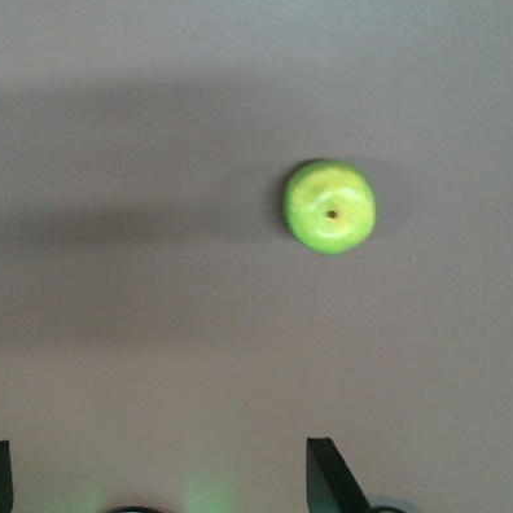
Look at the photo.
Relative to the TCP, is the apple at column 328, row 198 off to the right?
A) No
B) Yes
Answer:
B
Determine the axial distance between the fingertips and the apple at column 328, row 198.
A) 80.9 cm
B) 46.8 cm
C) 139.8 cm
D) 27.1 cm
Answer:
D
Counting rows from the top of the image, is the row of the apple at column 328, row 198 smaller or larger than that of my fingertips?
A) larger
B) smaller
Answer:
B
